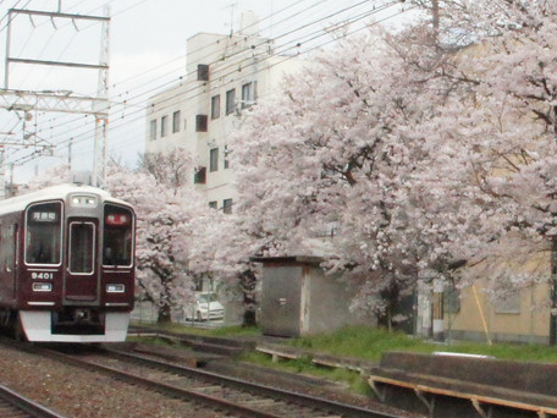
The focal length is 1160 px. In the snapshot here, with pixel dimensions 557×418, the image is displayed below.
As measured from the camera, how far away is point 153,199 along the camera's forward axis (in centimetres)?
3422

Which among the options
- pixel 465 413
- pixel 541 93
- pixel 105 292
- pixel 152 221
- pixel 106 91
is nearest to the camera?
pixel 465 413

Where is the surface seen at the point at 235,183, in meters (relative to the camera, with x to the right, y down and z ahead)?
(-1.04, -0.60, 28.07)

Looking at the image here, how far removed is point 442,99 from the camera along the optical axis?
19.7 metres

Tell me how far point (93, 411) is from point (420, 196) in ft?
31.5

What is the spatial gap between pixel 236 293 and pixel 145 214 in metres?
3.95

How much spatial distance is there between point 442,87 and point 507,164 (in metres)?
1.73

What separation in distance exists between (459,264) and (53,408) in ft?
34.1

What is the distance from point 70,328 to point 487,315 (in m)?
11.5

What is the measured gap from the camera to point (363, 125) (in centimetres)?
2370

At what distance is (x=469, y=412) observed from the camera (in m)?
13.1

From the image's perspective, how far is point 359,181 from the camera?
78.0 ft

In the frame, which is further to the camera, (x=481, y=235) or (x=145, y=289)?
(x=145, y=289)

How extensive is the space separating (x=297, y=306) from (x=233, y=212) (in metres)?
6.25

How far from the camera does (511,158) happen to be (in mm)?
18811

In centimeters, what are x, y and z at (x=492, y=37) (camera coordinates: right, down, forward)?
(334, -267, 1787)

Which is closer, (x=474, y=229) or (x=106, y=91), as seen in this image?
(x=474, y=229)

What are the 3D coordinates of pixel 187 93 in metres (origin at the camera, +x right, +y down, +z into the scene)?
(-4.05, -5.16, 52.14)

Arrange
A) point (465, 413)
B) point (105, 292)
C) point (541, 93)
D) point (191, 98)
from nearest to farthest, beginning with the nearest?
point (465, 413) < point (541, 93) < point (105, 292) < point (191, 98)

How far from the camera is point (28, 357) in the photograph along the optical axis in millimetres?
20269

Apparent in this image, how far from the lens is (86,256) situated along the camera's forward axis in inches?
864

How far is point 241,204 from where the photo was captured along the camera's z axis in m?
27.9

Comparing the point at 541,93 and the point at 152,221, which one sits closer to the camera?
the point at 541,93
